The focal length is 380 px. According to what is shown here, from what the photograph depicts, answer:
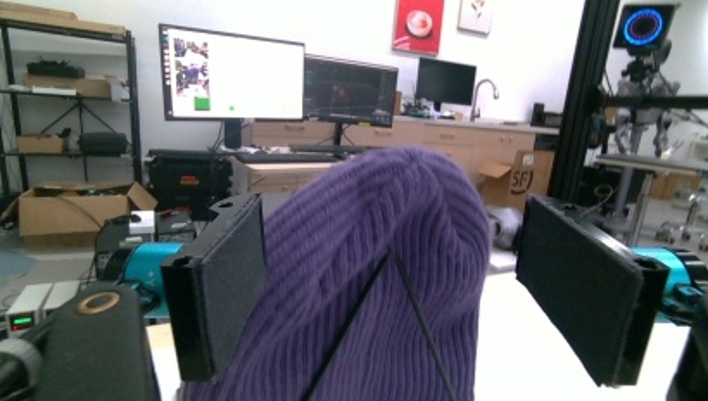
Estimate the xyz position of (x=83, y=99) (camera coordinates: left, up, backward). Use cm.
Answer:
(181.2, 67.7, -249.7)

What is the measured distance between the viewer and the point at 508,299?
53.2 centimetres

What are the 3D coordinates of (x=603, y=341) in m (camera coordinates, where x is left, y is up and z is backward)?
(-0.049, -0.027, -0.072)

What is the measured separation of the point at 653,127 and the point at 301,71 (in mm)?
3147

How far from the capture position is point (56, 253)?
6.702 ft

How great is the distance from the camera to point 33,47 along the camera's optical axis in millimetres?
2451

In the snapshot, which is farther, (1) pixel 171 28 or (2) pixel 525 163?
(2) pixel 525 163

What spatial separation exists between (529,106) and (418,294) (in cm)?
440.7

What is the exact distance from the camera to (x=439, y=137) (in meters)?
3.119

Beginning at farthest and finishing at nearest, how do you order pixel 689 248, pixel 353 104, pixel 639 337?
1. pixel 689 248
2. pixel 353 104
3. pixel 639 337

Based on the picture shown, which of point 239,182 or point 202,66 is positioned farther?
point 239,182

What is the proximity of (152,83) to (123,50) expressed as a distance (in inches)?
11.09

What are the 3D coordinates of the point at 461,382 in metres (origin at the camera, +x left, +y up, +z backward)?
(-0.074, -0.125, -0.256)

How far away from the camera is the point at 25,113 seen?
253.6 centimetres

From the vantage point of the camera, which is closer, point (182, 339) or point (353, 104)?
point (182, 339)

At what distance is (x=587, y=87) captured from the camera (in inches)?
52.66

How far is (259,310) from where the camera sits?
0.140 m

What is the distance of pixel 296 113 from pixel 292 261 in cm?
175.0

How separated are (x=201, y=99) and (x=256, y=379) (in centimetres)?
160.1

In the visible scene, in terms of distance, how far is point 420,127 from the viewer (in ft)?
9.837

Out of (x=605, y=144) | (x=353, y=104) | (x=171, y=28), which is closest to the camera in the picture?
(x=171, y=28)

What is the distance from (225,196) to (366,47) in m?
1.757

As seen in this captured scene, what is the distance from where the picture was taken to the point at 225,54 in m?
1.568
